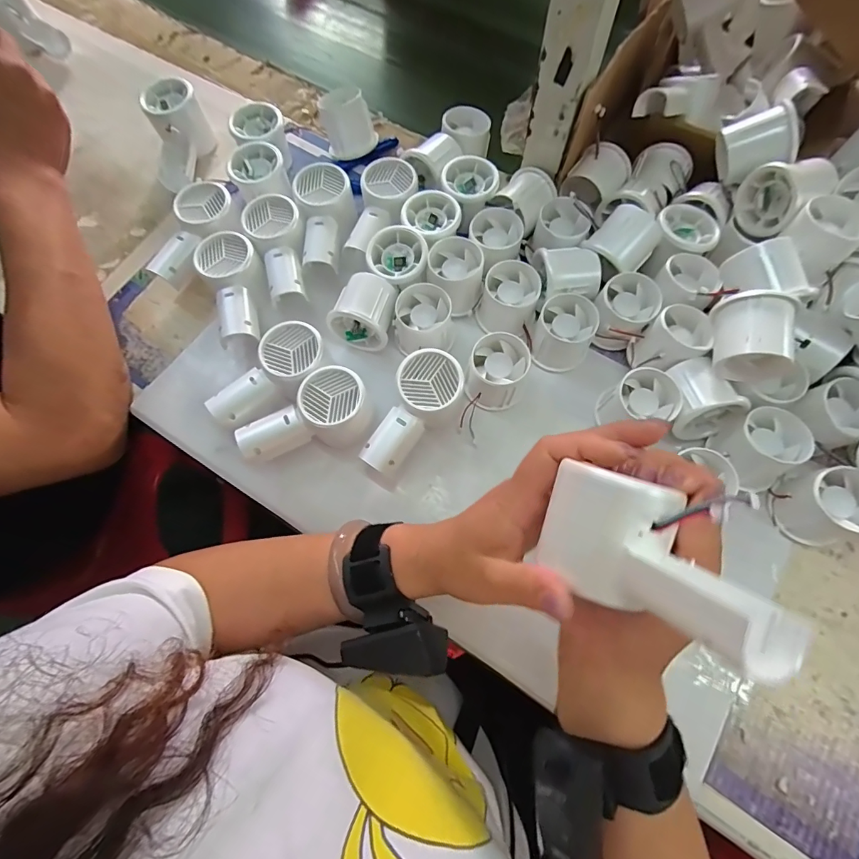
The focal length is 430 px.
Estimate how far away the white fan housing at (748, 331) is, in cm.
33.9
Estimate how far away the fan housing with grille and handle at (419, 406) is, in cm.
38.0
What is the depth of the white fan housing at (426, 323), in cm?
40.8
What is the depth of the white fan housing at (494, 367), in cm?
39.2
